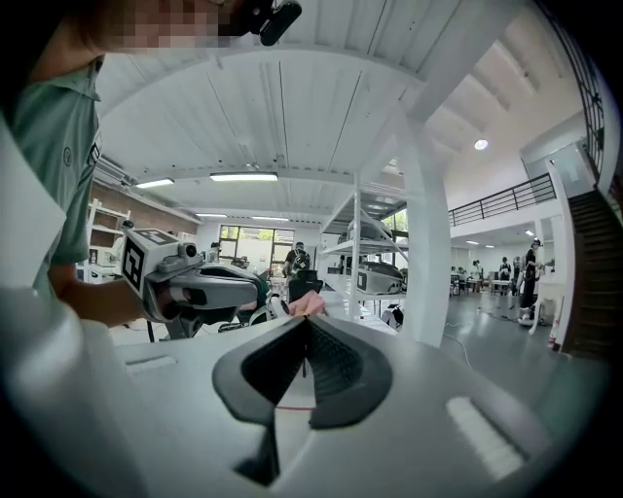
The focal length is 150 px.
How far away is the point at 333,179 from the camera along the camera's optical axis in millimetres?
2500

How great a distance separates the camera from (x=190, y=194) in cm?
347.3

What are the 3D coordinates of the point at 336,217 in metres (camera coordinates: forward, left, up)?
(1.859, -0.349, 0.360)

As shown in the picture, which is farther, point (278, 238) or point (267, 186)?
point (278, 238)

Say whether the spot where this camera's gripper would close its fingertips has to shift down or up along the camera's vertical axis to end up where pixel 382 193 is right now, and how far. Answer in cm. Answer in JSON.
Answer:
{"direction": "up", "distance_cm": 49.0}

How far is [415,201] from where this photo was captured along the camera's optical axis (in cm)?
95.5

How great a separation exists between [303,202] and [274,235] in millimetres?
1702

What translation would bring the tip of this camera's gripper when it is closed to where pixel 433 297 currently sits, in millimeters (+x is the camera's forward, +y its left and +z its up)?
(670, -829, -290)

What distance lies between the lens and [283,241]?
5103mm

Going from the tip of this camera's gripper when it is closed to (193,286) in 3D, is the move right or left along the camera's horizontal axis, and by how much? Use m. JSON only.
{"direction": "left", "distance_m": 0.108}

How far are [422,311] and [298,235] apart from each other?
4.712 meters

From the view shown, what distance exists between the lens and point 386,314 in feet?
5.212

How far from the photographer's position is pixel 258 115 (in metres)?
1.359

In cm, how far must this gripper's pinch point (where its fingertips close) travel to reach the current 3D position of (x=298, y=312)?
185.5

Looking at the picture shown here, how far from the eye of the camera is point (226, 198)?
12.756 feet

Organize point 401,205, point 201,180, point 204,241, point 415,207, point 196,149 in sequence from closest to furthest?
point 415,207
point 401,205
point 196,149
point 201,180
point 204,241

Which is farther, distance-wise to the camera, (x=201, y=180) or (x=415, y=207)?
(x=201, y=180)

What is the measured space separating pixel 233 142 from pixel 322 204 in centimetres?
279.6

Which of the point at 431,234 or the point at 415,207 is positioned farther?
the point at 415,207

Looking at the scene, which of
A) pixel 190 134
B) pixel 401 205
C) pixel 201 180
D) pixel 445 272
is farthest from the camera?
pixel 201 180

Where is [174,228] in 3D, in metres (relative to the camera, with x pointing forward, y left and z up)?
(4.430, 5.079, 0.653)

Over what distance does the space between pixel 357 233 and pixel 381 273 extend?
383 mm

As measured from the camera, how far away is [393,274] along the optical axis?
109.4 cm

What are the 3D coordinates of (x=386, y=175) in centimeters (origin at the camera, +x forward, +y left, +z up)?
(277.4, -166.3, 149.4)

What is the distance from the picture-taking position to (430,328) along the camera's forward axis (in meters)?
0.753

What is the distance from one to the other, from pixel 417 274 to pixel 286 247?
4.465 metres

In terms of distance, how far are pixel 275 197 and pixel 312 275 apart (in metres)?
2.621
